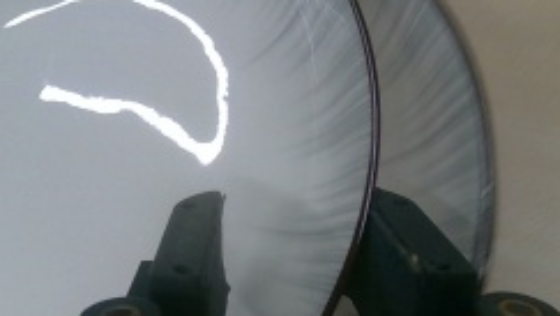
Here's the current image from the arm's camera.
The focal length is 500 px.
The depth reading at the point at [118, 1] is seventeen centimetres.
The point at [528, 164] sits fourteen centimetres from the camera.
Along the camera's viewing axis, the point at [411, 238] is eight centimetres out.
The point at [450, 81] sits fifteen centimetres from the camera.
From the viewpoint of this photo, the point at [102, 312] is six centimetres away.
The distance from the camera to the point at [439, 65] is sixteen centimetres.
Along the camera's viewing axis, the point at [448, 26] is sixteen centimetres out.
